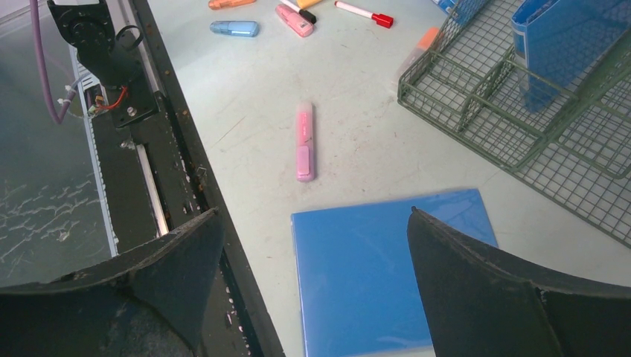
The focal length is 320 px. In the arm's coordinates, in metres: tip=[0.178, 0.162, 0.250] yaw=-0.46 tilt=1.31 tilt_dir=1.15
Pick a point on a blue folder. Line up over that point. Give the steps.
Blue folder: at (360, 297)
Spot straight below the gripper: (343, 275)
Gap right in the picture: about 0.017 m
Gap up in the picture: about -0.024 m
Picture right, in the arm's axes = (cos(yaw), sin(yaw)) = (cos(-0.46), sin(-0.46)) = (0.896, -0.444)
Picture up, in the arm's axes = (-sin(yaw), cos(yaw)) = (0.444, 0.896)
Move = gap right * picture right + gap up * picture up = 0.017 * (0.896, -0.444) + (-0.024) * (0.444, 0.896) = (0.005, -0.029) m
Target = tip + move = (0.178, 0.162) + (0.005, -0.029) = (0.183, 0.133) m
Length of the move = sqrt(0.005^2 + (-0.029)^2) = 0.029 m
Lined up before the move (within 0.02 m)? 0.029 >= 0.02, so no
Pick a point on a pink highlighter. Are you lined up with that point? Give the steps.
Pink highlighter: at (305, 158)
Spot straight below the gripper: (343, 275)
Gap right in the picture: about -0.045 m
Gap up in the picture: about 0.146 m
Picture right, in the arm's axes = (cos(yaw), sin(yaw)) = (cos(-0.46), sin(-0.46)) = (0.896, -0.444)
Picture up, in the arm's axes = (-sin(yaw), cos(yaw)) = (0.444, 0.896)
Move = gap right * picture right + gap up * picture up = -0.045 * (0.896, -0.444) + 0.146 * (0.444, 0.896) = (0.025, 0.151) m
Target = tip + move = (0.178, 0.162) + (0.025, 0.151) = (0.203, 0.313) m
Length of the move = sqrt(0.025^2 + 0.151^2) = 0.153 m
Lined up (within 0.02 m)? 0.153 >= 0.02, so no
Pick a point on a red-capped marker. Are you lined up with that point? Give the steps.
Red-capped marker: at (382, 18)
Spot straight below the gripper: (343, 275)
Gap right in the picture: about 0.072 m
Gap up in the picture: about 0.382 m
Picture right, in the arm's axes = (cos(yaw), sin(yaw)) = (cos(-0.46), sin(-0.46)) = (0.896, -0.444)
Picture up, in the arm's axes = (-sin(yaw), cos(yaw)) = (0.444, 0.896)
Move = gap right * picture right + gap up * picture up = 0.072 * (0.896, -0.444) + 0.382 * (0.444, 0.896) = (0.234, 0.310) m
Target = tip + move = (0.178, 0.162) + (0.234, 0.310) = (0.412, 0.472) m
Length of the move = sqrt(0.234^2 + 0.310^2) = 0.388 m
Lined up (within 0.02 m)? 0.388 >= 0.02, so no
